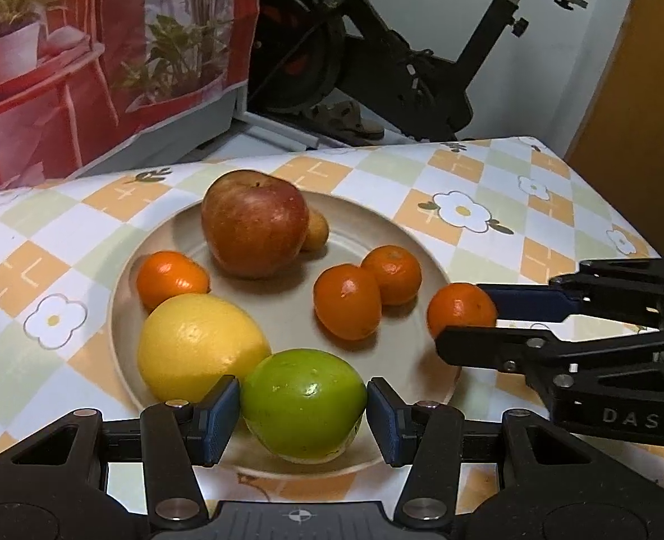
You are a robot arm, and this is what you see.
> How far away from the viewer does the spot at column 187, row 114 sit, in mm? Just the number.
1012
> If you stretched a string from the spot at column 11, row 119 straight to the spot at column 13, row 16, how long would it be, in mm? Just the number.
188
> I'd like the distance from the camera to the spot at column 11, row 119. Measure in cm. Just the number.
53.5
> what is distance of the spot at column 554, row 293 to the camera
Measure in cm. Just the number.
18.5
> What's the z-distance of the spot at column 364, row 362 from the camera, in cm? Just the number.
22.8
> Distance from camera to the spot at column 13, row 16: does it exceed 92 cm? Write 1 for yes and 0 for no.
0
